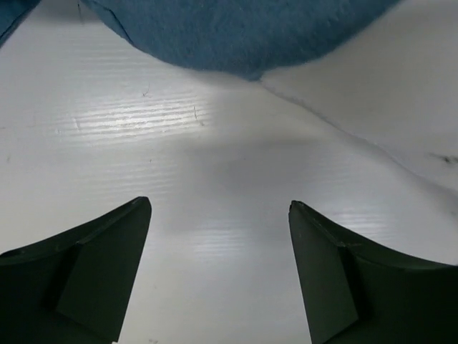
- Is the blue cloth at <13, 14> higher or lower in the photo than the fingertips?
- The blue cloth at <13, 14> is higher in the photo.
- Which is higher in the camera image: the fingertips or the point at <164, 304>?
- In the camera image, the fingertips appear higher than the point at <164, 304>.
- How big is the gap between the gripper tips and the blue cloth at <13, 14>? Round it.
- From the fingertips, the distance to the blue cloth at <13, 14> comes to 8 in.
